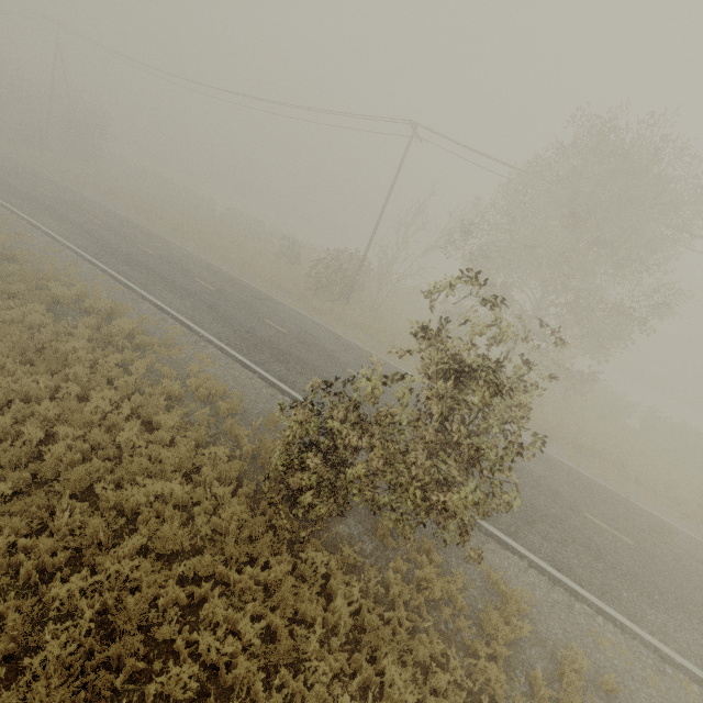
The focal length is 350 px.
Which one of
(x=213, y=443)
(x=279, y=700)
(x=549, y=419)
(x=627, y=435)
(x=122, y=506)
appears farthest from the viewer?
(x=627, y=435)

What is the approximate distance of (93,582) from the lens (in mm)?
5766

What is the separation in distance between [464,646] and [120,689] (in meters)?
5.82

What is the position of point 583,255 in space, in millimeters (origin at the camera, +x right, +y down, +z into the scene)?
(10998, -4550, 16641)

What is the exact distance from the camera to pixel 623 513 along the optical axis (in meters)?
12.8

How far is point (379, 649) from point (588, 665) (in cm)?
474

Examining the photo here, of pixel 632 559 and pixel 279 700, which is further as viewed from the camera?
pixel 632 559

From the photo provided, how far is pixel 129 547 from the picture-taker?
5.98 meters

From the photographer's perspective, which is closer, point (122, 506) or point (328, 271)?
point (122, 506)

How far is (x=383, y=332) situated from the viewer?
22.4 m

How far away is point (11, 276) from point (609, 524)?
22.9 m

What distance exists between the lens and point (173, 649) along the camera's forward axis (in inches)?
211

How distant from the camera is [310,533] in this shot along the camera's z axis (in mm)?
7793

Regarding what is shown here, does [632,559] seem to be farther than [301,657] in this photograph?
Yes

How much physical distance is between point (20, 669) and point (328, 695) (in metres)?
4.30

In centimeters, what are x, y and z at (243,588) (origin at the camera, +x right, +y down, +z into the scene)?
(-194, 425, 631)

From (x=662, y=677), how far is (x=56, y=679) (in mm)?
11408

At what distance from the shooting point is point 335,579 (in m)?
7.05

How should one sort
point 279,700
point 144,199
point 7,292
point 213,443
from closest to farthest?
point 279,700
point 213,443
point 7,292
point 144,199

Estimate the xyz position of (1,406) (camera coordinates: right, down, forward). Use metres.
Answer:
(-8.06, 1.28, 8.10)
